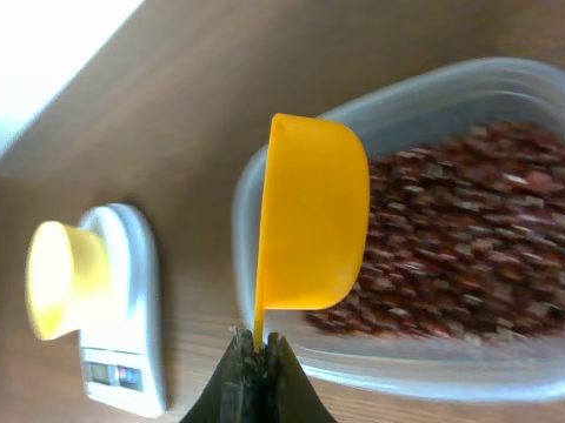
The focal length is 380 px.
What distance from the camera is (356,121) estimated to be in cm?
17.4

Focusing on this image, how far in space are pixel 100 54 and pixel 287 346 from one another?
60.0 cm

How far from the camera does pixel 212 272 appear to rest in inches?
13.33

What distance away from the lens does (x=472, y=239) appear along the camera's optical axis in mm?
168

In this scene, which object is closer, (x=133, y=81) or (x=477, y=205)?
(x=477, y=205)

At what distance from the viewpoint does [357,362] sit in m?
0.18

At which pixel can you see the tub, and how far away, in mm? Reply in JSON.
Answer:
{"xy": [551, 94], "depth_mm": 142}

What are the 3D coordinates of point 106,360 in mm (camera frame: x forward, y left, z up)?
(415, 196, -166)

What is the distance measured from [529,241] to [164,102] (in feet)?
1.23

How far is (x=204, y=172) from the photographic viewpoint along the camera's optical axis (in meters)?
0.36

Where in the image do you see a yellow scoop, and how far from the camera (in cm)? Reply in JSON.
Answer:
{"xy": [314, 212], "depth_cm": 10.8}

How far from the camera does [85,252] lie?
0.36m

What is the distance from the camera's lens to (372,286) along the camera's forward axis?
194mm

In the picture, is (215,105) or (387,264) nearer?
(387,264)

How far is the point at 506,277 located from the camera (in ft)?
0.52

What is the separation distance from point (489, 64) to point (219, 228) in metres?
0.25

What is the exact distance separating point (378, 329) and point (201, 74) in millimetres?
297

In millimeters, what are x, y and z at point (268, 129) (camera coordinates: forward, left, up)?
(307, 11, 66)

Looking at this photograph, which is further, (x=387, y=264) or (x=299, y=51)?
(x=299, y=51)
